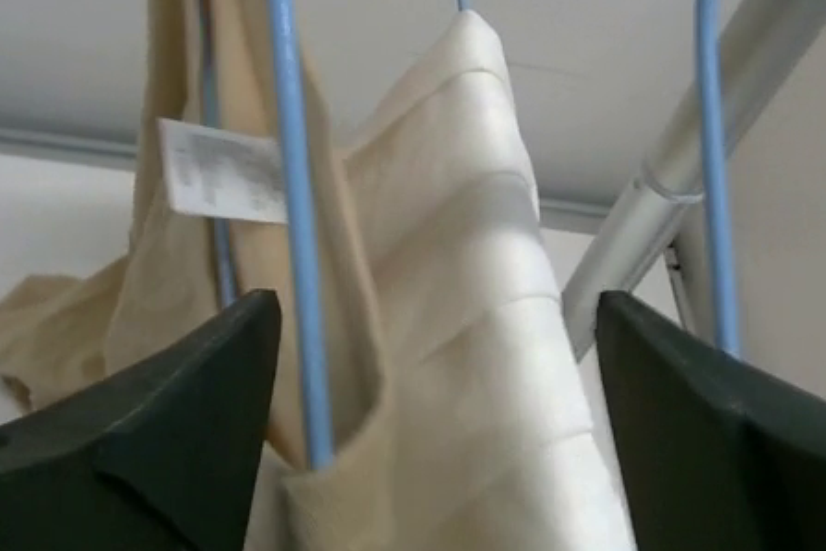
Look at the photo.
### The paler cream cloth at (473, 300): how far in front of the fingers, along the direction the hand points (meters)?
0.045 m

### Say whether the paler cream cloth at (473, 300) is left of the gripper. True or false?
False

